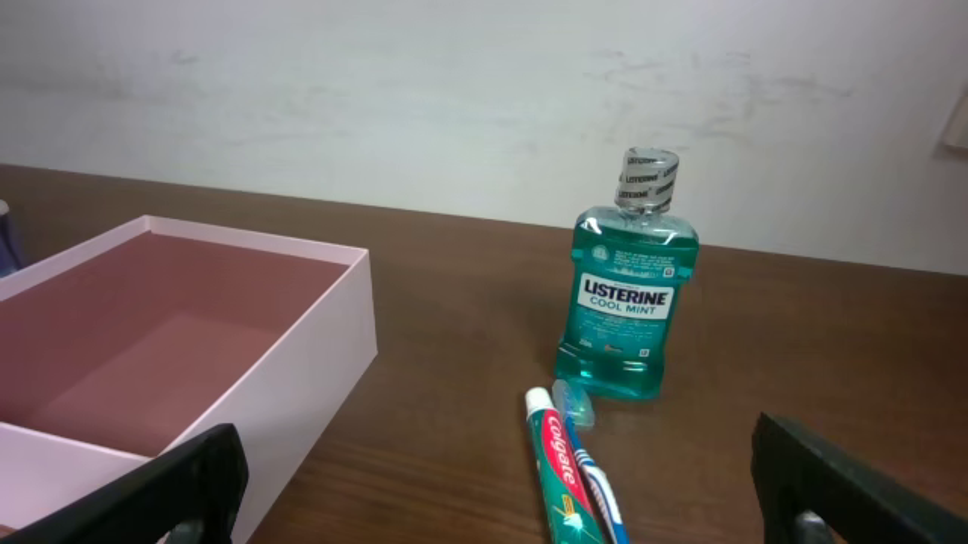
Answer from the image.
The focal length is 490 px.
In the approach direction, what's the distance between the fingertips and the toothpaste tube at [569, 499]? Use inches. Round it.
5 in

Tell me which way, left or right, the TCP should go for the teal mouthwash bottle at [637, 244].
right

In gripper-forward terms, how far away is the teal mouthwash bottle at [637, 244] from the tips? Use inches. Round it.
8 in

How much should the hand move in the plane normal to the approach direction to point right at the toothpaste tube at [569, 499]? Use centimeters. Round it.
right: 5 cm and down: 15 cm

